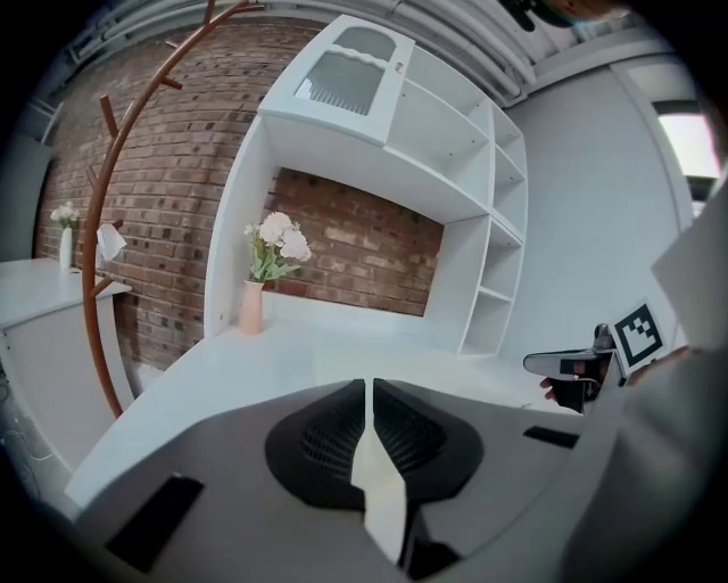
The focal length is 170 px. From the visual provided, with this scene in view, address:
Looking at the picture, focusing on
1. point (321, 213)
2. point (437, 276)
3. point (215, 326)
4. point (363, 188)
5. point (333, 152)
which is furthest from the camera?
point (437, 276)

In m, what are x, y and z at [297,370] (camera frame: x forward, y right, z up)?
(0.303, -0.132, -0.150)

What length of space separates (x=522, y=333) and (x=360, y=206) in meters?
1.02

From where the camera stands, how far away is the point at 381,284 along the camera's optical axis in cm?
73.1

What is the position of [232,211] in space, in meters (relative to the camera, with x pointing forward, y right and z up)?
(0.291, -0.283, 0.173)

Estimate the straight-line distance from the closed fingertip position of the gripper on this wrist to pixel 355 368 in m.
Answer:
0.28

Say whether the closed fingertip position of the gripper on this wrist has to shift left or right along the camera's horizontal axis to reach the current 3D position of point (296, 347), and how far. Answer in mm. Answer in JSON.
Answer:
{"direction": "left", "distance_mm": 174}

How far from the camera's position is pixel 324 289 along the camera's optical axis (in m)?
0.66

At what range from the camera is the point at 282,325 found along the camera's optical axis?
1.605ft

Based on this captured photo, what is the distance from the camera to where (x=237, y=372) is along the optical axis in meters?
0.24

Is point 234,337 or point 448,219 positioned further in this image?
point 448,219

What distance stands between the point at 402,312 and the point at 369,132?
681mm

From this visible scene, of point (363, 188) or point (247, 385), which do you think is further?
point (363, 188)

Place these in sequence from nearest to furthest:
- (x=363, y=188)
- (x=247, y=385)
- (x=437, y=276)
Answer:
(x=247, y=385) → (x=363, y=188) → (x=437, y=276)

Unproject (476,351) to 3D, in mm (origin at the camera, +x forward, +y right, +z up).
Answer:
(613, 447, -238)

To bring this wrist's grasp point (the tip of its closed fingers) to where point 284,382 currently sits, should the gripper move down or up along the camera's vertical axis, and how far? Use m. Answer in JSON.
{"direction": "down", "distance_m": 0.100}

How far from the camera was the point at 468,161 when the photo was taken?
0.54m

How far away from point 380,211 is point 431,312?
1.547 ft

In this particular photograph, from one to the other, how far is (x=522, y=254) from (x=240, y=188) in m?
0.98

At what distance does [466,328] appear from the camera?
51.7cm

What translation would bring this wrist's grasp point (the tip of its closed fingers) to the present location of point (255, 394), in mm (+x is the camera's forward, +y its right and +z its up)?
(101, -175, -100)

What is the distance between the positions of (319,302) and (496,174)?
980 millimetres

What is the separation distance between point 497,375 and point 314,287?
71.7 centimetres

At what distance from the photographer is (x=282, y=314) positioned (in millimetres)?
542

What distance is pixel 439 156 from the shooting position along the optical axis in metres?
0.63

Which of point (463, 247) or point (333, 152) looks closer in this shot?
point (333, 152)

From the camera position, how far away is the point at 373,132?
1.002ft
